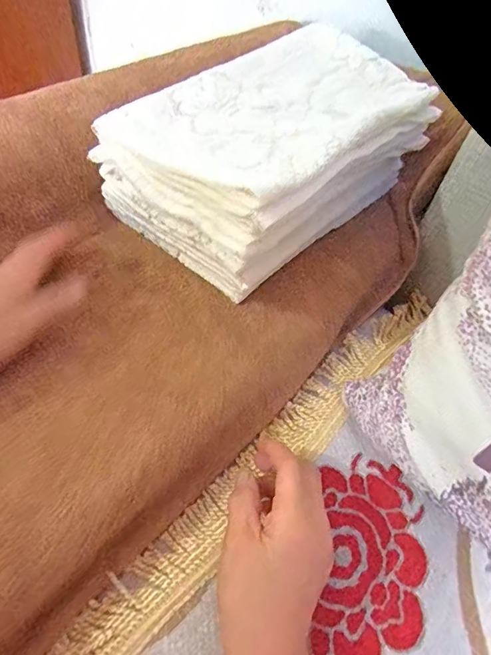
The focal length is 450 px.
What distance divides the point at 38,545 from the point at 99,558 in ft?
0.161

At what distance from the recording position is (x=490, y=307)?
0.304 m

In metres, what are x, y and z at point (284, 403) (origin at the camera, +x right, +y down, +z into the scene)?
(0.037, 0.073, 0.431)

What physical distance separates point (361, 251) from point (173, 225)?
8.92 inches

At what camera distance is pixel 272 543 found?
28.9 centimetres

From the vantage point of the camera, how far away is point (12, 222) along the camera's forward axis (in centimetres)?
44.7

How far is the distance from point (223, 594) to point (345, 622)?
0.326ft

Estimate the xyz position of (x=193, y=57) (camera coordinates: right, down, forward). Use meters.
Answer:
(-0.068, -0.358, 0.597)

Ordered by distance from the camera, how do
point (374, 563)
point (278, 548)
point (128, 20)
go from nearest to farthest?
point (278, 548) < point (374, 563) < point (128, 20)

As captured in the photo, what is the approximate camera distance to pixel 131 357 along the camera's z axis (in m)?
0.384

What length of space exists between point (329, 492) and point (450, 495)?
92 millimetres

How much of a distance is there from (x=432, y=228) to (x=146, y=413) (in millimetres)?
375

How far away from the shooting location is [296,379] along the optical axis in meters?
0.436

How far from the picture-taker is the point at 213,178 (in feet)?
1.173

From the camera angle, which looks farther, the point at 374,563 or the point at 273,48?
the point at 273,48

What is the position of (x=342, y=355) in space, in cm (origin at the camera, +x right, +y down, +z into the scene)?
(10.4, 3.0, 48.1)

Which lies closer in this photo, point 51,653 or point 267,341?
point 51,653

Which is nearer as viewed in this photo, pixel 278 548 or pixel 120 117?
pixel 278 548

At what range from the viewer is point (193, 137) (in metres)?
0.406

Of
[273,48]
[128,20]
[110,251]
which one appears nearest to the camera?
[110,251]

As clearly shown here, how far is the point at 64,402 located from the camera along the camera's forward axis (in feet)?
1.147

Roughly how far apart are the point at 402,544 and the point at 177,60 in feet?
1.996

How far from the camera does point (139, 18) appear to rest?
4.073ft
